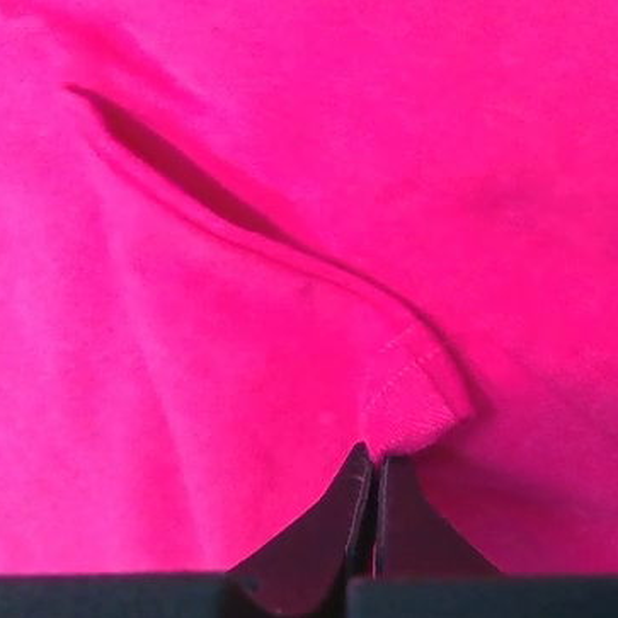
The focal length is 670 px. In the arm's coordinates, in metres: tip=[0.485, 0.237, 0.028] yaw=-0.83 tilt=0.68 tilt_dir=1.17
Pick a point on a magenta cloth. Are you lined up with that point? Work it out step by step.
Magenta cloth: pixel (501, 196)
Spot straight below the gripper: (380, 458)
Error right in the image: about 0.026 m
Error up in the image: about 0.056 m
Image right, in the arm's axes = (cos(yaw), sin(yaw)) = (cos(-0.83), sin(-0.83)) = (0.675, -0.738)
Image up, in the arm's axes = (-sin(yaw), cos(yaw)) = (0.738, 0.675)
Move = error right * image right + error up * image up = 0.026 * (0.675, -0.738) + 0.056 * (0.738, 0.675) = (0.059, 0.019) m
Target = tip + move = (0.485, 0.237) + (0.059, 0.019) = (0.544, 0.256) m
Distance to move = sqrt(0.059^2 + 0.019^2) = 0.062 m
Lined up (within 0.02 m)? 0.062 >= 0.02, so no
